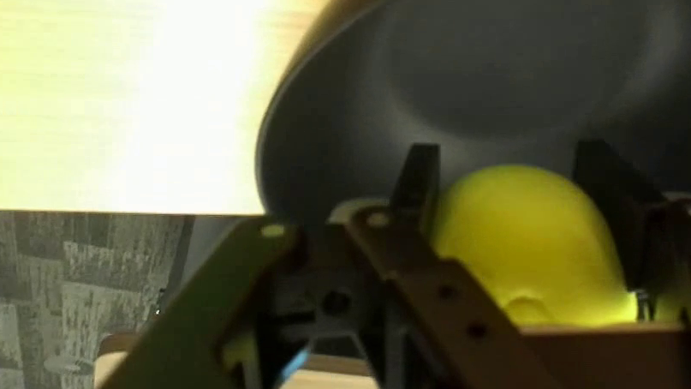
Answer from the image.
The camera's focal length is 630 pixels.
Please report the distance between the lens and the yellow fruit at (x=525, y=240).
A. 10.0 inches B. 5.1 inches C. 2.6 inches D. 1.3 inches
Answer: B
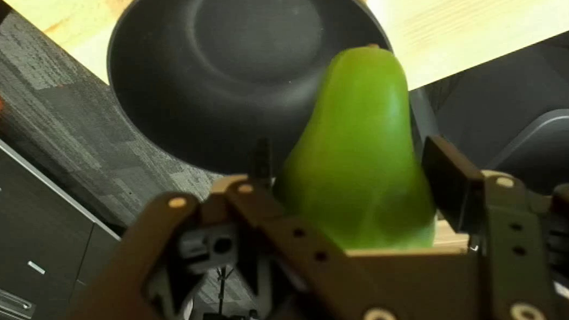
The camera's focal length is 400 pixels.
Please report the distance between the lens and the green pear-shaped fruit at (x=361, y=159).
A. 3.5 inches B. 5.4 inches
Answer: B
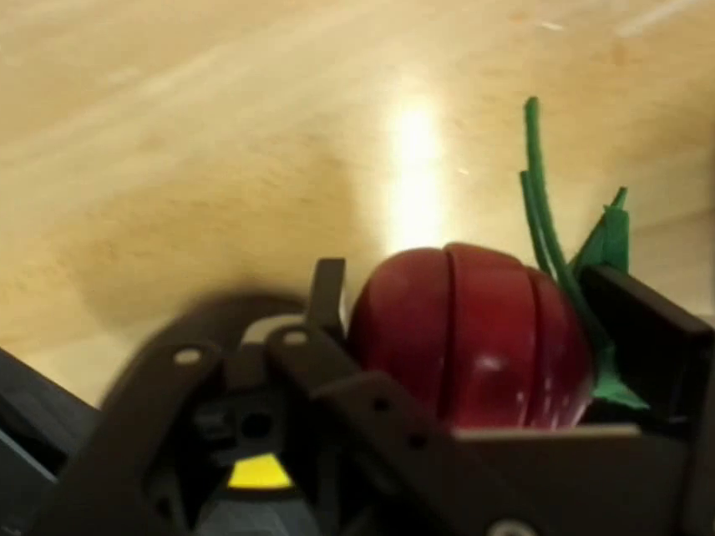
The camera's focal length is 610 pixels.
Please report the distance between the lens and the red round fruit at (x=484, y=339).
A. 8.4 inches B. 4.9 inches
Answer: B
